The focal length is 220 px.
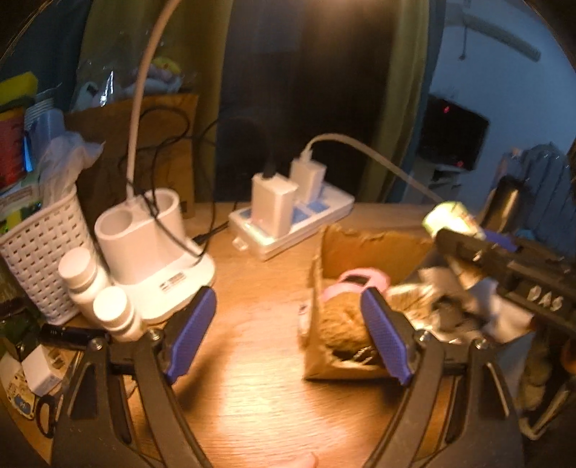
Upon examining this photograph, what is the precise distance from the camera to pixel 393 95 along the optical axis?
626mm

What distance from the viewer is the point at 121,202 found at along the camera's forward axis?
0.708 feet

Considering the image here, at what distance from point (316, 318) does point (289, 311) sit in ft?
0.249

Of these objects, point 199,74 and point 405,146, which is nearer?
point 199,74

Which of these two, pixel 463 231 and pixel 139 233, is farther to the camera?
pixel 139 233

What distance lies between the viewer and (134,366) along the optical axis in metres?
0.054

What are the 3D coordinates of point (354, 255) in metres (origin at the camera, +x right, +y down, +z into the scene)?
(0.068, 0.023, 0.213)

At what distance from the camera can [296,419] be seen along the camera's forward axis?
12.0cm

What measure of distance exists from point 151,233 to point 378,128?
824 millimetres

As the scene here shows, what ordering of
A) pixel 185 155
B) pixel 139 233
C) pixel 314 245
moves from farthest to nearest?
pixel 314 245, pixel 185 155, pixel 139 233

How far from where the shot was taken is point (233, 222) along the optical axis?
10.27 inches

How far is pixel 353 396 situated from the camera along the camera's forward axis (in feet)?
0.451

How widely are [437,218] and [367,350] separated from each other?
0.105 meters

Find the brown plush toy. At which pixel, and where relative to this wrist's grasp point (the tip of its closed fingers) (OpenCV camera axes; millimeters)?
(342, 322), offset (31, 15, -18)

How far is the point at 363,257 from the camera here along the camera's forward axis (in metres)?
0.213

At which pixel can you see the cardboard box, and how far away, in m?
[319,288], 0.140 m

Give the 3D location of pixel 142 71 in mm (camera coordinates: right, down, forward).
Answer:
(-92, -103, 89)

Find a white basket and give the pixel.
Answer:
[40,252]

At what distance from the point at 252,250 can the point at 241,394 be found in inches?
6.17

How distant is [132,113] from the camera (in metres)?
0.115
